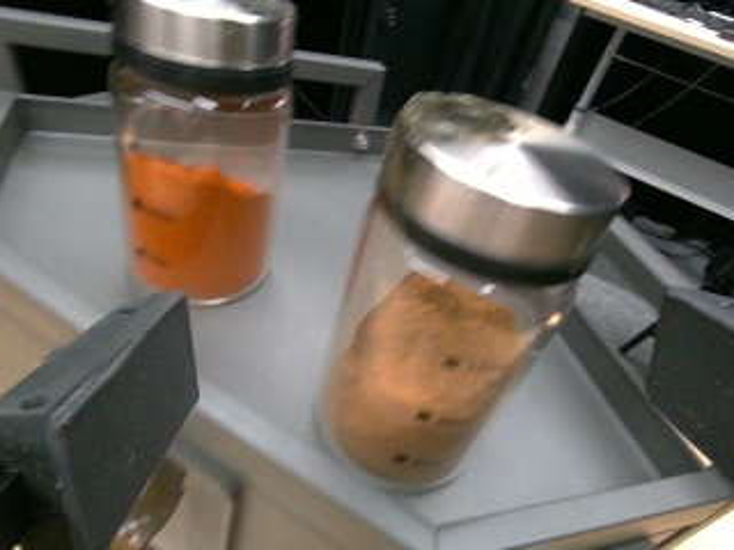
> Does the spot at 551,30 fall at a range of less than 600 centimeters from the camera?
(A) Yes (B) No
(A) Yes
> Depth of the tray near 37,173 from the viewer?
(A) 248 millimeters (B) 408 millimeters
(A) 248 millimeters
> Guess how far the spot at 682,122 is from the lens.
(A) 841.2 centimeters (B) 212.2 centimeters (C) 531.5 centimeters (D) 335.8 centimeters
(B) 212.2 centimeters
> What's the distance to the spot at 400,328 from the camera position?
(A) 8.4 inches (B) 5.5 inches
(B) 5.5 inches
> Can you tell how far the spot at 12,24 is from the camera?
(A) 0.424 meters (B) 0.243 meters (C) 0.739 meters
(B) 0.243 meters
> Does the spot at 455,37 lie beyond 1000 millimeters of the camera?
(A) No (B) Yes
(B) Yes
